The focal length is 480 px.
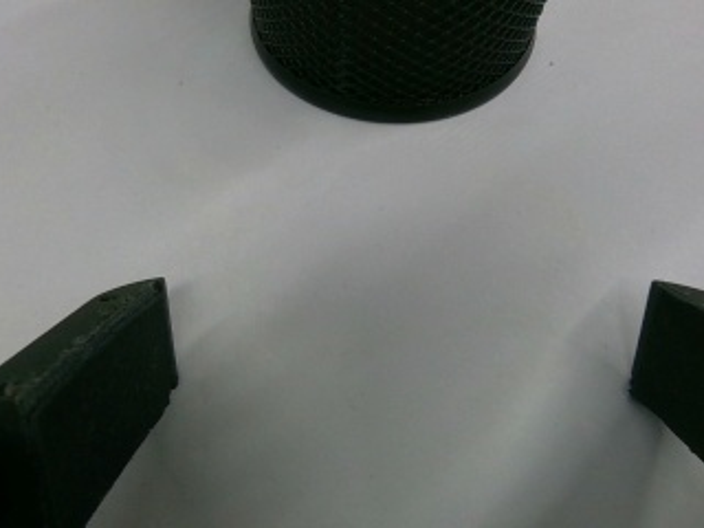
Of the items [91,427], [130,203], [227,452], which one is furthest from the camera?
[130,203]

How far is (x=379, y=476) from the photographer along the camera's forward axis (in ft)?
0.307

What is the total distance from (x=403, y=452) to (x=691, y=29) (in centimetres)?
15.4

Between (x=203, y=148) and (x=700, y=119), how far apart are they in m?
0.137

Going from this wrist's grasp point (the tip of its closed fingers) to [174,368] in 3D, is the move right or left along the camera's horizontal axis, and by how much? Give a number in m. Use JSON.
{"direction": "left", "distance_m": 0.049}

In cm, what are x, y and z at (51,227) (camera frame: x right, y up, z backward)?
(-7.4, 0.9, -11.9)

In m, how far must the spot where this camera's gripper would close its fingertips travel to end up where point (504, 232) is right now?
0.030

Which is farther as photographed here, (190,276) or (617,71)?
(617,71)

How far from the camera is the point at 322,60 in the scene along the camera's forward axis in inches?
4.72

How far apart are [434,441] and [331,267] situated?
4.4cm

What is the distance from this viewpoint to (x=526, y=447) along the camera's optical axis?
0.095 metres

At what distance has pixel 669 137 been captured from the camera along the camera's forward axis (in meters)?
0.127

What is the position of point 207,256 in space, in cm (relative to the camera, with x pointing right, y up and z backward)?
(-3.4, 0.2, -11.5)

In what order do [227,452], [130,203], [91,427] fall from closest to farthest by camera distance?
[91,427], [227,452], [130,203]

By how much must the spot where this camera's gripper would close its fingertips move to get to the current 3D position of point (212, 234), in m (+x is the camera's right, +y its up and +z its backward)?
(-0.046, 0.015, -0.004)

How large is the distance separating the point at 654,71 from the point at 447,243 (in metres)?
0.087

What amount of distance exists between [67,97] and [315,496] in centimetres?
12.7

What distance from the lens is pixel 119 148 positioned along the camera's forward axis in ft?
0.423

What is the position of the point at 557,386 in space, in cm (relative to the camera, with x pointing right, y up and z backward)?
(4.4, -2.6, -10.0)

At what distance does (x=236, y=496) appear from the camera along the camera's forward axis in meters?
0.093

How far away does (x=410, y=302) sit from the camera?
10.9 centimetres

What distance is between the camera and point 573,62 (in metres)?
0.139

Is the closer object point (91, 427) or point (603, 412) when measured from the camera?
point (91, 427)

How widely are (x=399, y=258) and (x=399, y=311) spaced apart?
1.3 cm

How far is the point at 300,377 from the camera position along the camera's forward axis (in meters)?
0.102

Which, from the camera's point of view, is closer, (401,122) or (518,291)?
(518,291)

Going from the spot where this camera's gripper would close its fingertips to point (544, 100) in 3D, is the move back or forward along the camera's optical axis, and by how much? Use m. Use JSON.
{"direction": "forward", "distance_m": 0.020}
